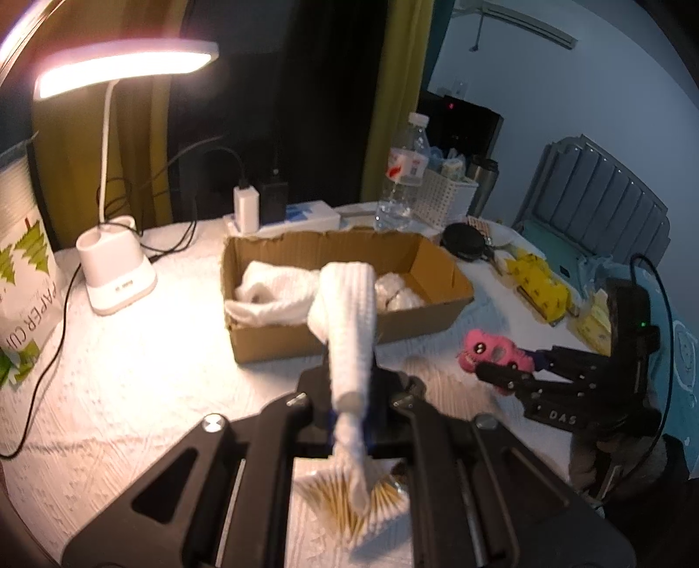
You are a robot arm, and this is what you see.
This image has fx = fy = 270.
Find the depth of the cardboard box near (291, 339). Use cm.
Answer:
Approximately 22.1 cm.
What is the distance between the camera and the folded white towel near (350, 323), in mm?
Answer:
Around 101 mm.
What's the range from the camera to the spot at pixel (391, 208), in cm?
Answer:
Around 44.4 cm.
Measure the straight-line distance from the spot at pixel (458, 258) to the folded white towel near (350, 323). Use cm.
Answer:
Looks like 42.1 cm.
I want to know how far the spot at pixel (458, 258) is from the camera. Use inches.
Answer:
Estimated at 18.3 in.
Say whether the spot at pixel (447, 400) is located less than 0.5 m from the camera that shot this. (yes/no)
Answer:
Yes
